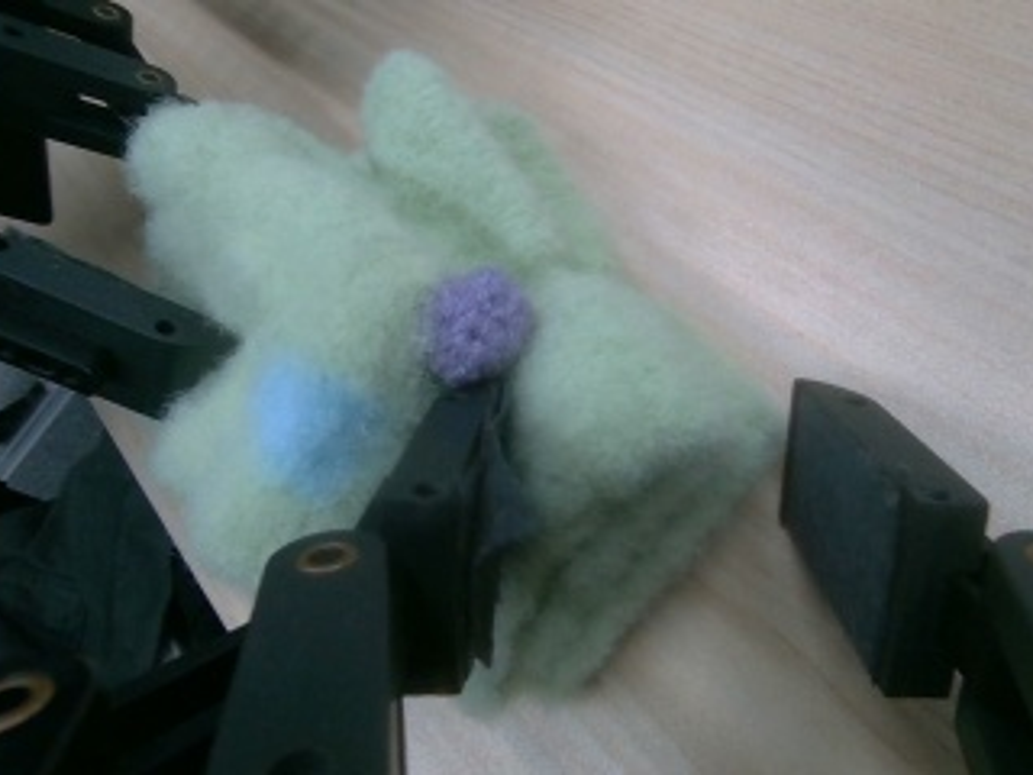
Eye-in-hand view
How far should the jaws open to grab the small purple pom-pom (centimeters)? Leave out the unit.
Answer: 1.4
